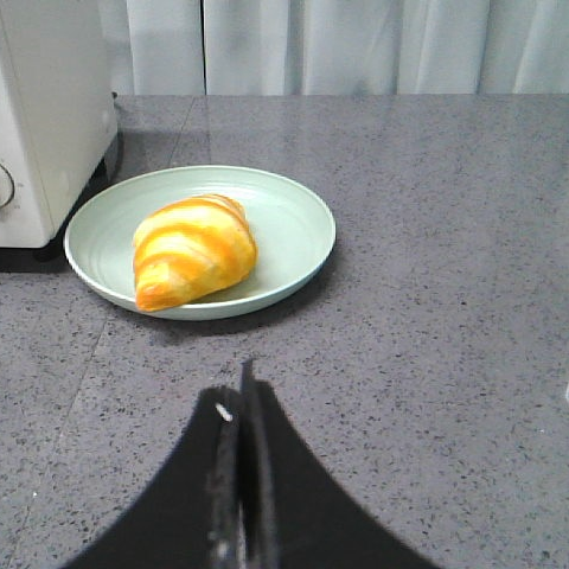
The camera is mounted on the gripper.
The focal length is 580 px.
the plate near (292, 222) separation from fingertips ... 35.1 cm.
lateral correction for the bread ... Left.
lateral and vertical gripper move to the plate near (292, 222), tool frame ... 4.6 cm to the right; 5.4 cm down.
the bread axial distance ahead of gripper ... 23.9 cm.
